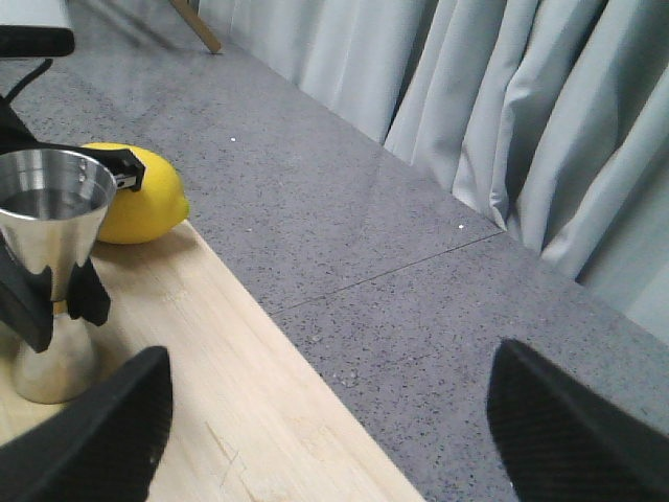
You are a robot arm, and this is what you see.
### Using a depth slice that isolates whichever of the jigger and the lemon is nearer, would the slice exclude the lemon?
yes

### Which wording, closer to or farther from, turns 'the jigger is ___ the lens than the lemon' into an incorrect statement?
farther from

